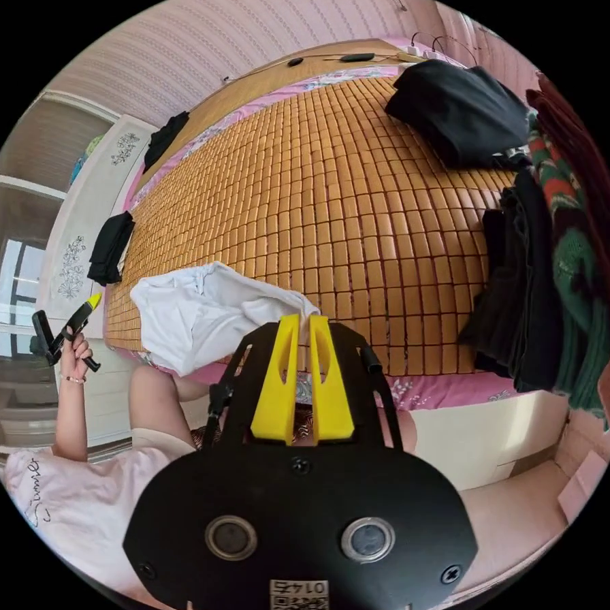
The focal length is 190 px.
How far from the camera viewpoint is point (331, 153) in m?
0.311

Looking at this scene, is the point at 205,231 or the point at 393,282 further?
the point at 205,231

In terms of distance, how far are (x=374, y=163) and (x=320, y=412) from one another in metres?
0.376

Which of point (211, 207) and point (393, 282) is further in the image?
point (211, 207)

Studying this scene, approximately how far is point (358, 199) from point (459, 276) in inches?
7.38

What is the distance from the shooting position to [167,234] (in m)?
0.507

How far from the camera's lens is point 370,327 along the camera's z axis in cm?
24.5

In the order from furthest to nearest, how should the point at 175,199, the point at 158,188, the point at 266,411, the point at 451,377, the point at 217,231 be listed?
the point at 158,188
the point at 175,199
the point at 217,231
the point at 451,377
the point at 266,411

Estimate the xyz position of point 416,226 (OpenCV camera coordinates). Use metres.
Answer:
(0.159, -0.114, 0.236)

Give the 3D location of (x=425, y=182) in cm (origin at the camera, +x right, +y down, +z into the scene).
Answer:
(19.1, -19.9, 23.6)

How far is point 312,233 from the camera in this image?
29.5 cm

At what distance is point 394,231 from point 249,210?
0.921 ft

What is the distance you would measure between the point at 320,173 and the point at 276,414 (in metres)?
0.382

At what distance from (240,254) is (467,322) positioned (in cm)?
38.4

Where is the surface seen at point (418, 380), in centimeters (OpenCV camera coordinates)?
(14.8, 9.6, 21.0)

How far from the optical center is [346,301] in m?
0.260

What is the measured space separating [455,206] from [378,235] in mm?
136

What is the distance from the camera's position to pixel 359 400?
0.215ft

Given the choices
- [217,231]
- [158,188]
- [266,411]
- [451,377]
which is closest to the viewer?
[266,411]

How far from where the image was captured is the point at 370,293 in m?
0.250

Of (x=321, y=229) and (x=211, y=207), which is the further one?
(x=211, y=207)

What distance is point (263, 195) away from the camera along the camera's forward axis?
13.93 inches

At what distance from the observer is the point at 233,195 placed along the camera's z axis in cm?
39.9
